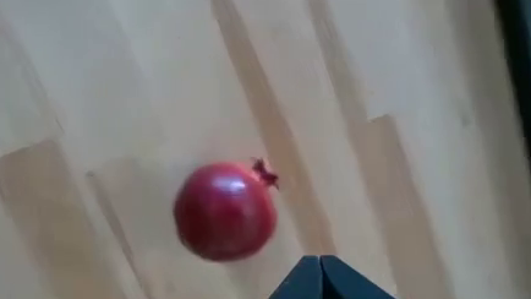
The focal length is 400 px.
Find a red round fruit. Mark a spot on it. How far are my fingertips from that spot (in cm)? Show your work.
Where the fingertips would meet: pixel (325, 269), depth ~ 10.9 cm
Red round fruit: pixel (224, 211), depth ~ 18.7 cm
Ahead = object depth - fingertip depth = 18.7 - 10.9 = 7.8 cm
Right of the fingertips ~ -4.0 cm
Down from the fingertips ~ -1.4 cm
Straight-line distance = sqrt(ahead**2 + right**2 + down**2) = sqrt(7.8**2 + (-4.0)**2 + (-1.4)**2) = 8.9 cm
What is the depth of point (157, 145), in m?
0.20
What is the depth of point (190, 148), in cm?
20.5
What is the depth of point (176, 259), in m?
0.22
